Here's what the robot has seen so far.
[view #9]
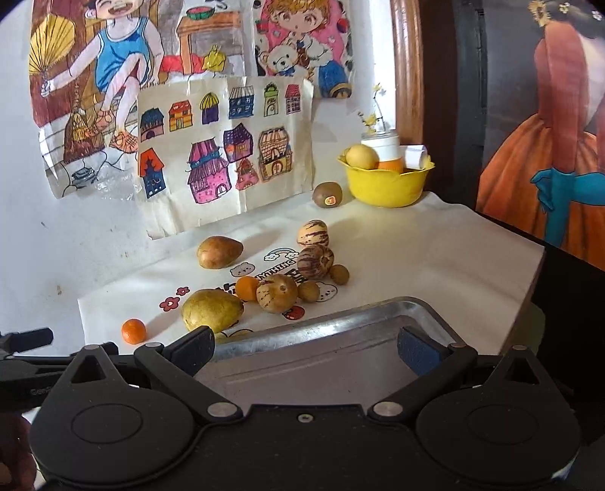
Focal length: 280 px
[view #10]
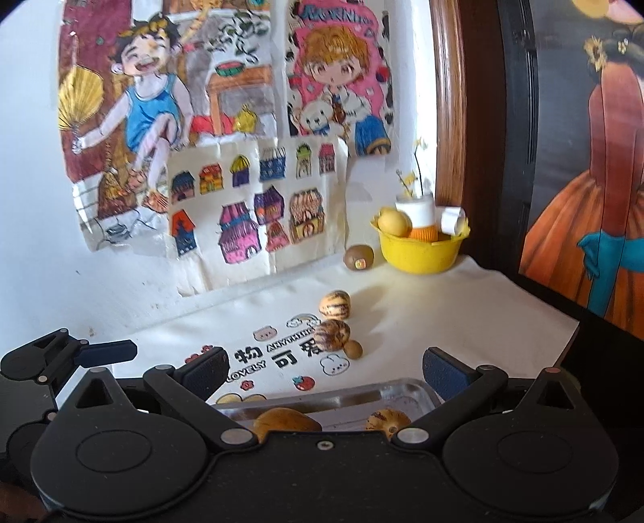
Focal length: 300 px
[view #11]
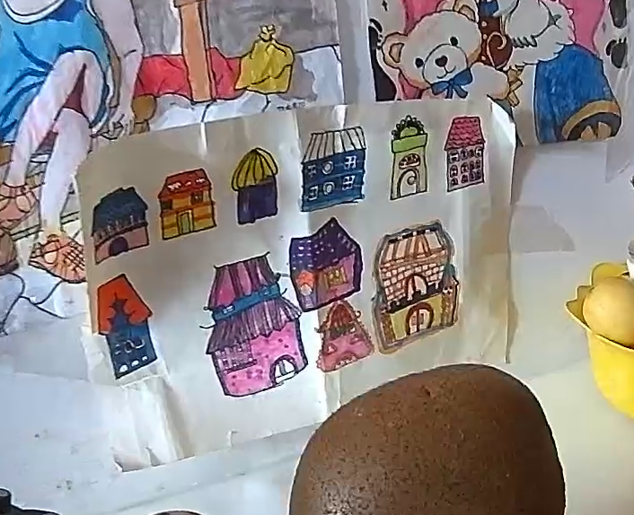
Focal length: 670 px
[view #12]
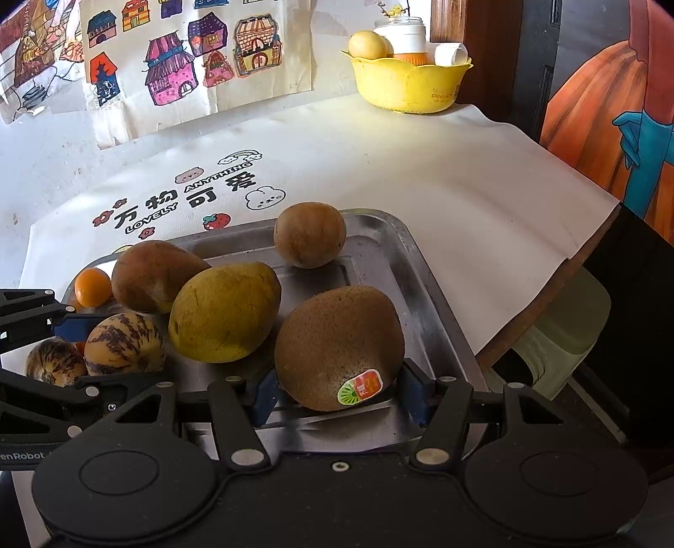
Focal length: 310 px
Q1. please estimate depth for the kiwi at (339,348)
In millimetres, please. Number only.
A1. 116

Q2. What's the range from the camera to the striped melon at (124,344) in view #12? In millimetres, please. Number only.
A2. 141

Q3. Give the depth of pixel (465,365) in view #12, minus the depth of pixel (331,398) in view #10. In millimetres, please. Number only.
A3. -201

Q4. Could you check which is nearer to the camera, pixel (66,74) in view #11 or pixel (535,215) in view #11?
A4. pixel (66,74) in view #11

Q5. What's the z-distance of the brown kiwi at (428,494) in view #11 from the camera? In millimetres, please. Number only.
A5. 107

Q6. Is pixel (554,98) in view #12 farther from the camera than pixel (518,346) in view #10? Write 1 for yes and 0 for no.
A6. 1

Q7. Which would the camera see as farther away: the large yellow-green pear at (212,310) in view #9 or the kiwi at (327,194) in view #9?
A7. kiwi

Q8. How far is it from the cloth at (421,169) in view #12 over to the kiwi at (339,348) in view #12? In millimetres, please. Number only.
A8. 275

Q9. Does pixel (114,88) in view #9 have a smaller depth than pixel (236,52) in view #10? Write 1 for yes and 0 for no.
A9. 1

